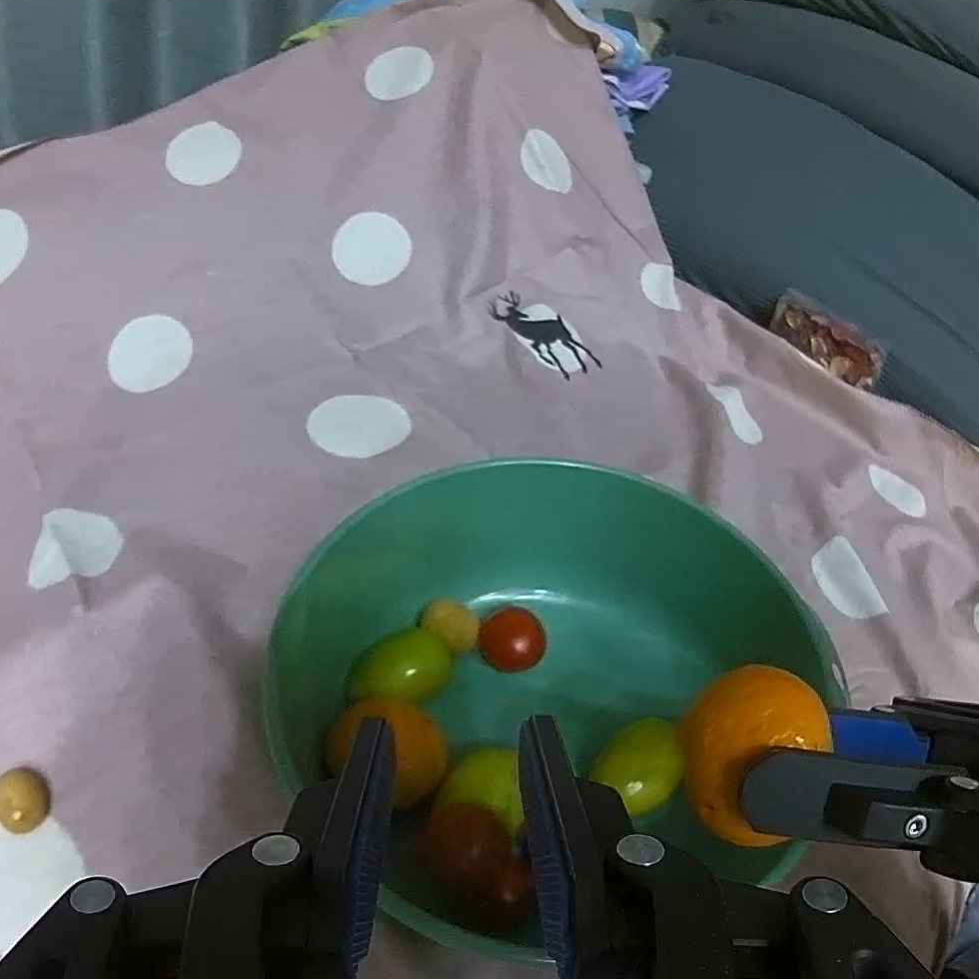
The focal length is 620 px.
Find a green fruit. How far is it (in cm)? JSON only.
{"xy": [644, 764], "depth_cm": 22.5}
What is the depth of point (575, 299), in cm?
51.0
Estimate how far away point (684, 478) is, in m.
0.405
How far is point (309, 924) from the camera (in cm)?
6.9
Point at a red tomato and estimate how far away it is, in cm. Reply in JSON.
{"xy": [511, 642], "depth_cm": 27.4}
